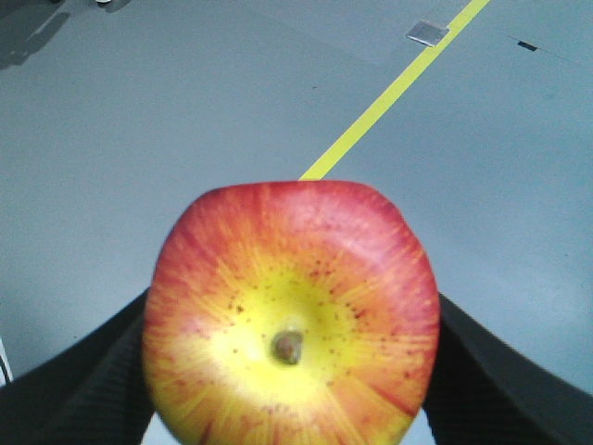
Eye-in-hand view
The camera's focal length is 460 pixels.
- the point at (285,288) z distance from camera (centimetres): 10
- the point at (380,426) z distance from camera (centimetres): 9
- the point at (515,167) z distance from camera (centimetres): 134
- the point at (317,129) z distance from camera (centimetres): 150
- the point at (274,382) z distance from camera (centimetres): 9
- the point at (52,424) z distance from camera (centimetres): 6
